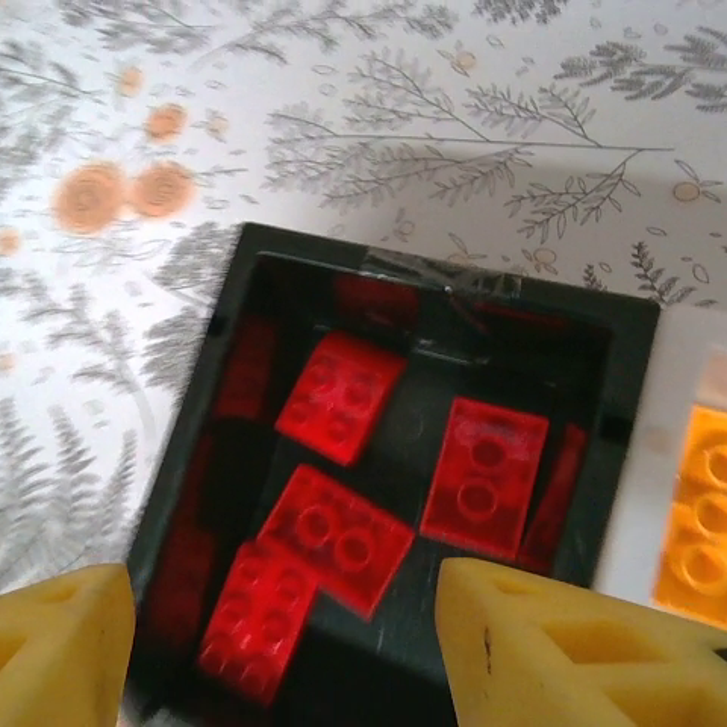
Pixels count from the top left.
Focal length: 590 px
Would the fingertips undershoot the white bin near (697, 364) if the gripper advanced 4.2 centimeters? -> yes
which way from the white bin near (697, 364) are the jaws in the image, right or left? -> left
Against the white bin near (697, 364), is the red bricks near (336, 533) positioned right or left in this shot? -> left
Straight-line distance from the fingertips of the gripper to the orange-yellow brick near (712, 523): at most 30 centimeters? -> yes
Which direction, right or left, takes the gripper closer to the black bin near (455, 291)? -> right
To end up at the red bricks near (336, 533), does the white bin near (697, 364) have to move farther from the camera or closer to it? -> farther
